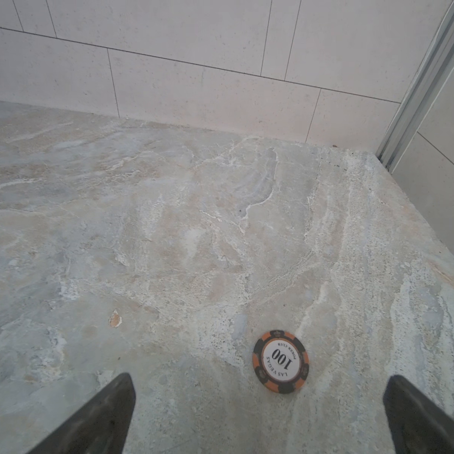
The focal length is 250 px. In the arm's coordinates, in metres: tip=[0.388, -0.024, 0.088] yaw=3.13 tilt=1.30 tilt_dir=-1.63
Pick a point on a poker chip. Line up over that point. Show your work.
Poker chip: at (280, 361)
Going straight down, the gripper lands at: (241, 438)
Error right in the image: about 0.025 m
Error up in the image: about 0.041 m
Image right, in the arm's axes = (cos(yaw), sin(yaw)) = (cos(3.13), sin(3.13)) = (-1.000, 0.012)
Image up, in the arm's axes = (-sin(yaw), cos(yaw)) = (-0.012, -1.000)
Move = error right * image right + error up * image up = 0.025 * (-1.000, 0.012) + 0.041 * (-0.012, -1.000) = (-0.025, -0.041) m
Goal = tip + move = (0.388, -0.024) + (-0.025, -0.041) = (0.363, -0.065) m
Distance to move = sqrt((-0.025)^2 + (-0.041)^2) = 0.048 m
Already lined up (within 0.02 m)? 0.048 >= 0.02, so no
